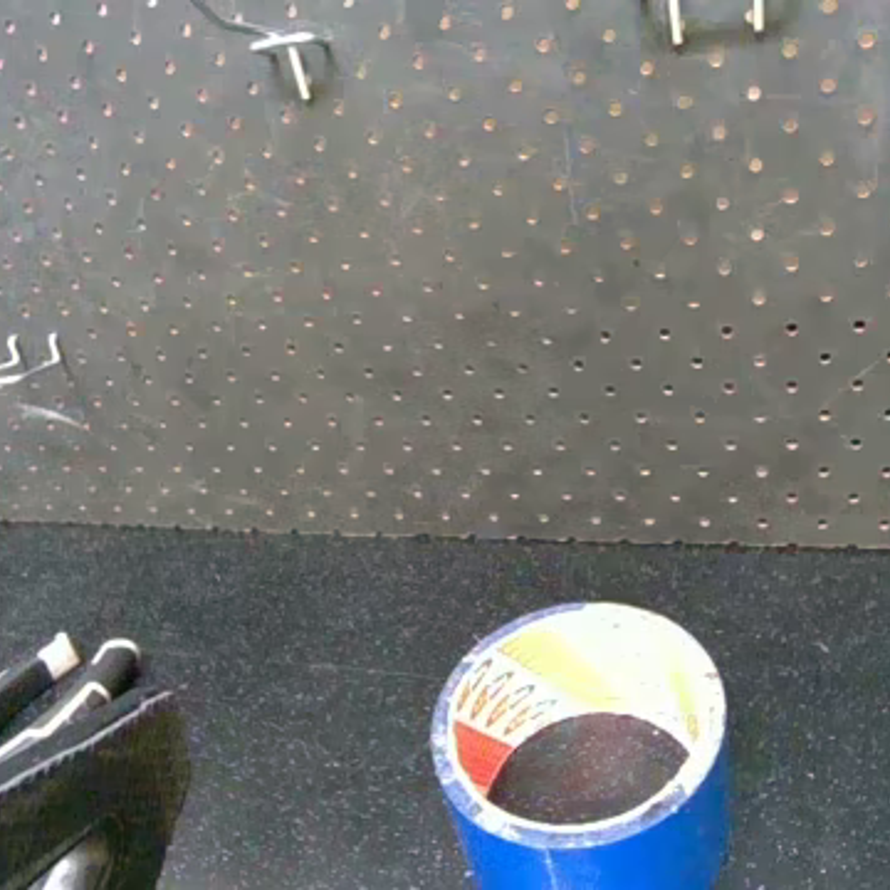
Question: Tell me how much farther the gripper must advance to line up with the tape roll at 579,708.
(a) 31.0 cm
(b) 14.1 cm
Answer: (b) 14.1 cm

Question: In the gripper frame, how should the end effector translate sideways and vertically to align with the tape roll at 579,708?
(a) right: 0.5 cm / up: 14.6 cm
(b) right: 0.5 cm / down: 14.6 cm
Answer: (b) right: 0.5 cm / down: 14.6 cm

